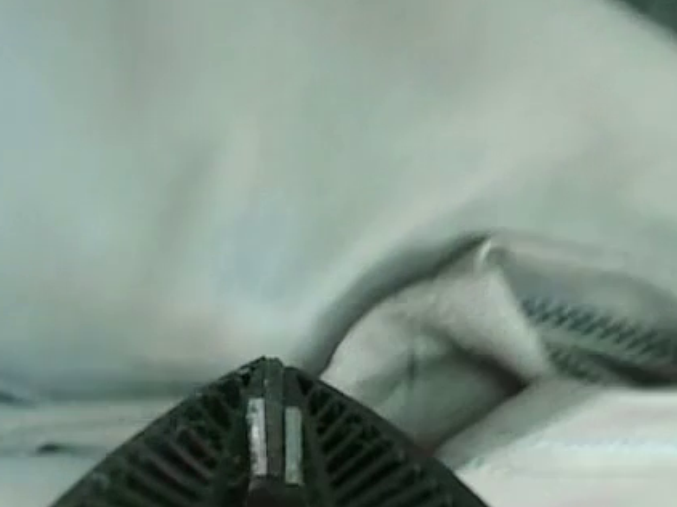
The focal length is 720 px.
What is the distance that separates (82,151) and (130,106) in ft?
0.039

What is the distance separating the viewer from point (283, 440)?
4.70 inches

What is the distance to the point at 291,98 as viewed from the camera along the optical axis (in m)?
0.121

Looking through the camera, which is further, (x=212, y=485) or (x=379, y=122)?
(x=379, y=122)

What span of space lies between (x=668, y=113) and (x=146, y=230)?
0.090m

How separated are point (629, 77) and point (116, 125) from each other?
84 millimetres

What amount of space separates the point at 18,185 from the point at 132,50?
32 millimetres

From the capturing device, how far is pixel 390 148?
12.2cm

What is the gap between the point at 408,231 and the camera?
12.5cm

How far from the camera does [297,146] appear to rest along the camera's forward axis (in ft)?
0.405

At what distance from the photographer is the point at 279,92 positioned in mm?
121

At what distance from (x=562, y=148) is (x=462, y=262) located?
0.081 feet

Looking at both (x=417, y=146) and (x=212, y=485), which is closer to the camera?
(x=212, y=485)

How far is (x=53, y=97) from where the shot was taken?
12.2cm

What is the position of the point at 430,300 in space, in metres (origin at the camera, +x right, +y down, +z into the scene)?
(0.016, 0.008, 0.126)

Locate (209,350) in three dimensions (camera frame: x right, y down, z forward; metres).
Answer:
(-0.025, 0.019, 0.138)

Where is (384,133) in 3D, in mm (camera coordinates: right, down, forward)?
(8, -20, 121)

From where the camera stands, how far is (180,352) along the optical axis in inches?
5.46

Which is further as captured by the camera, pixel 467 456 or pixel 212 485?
pixel 467 456

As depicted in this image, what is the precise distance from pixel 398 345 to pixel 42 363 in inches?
2.77

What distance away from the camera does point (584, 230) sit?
4.92 inches
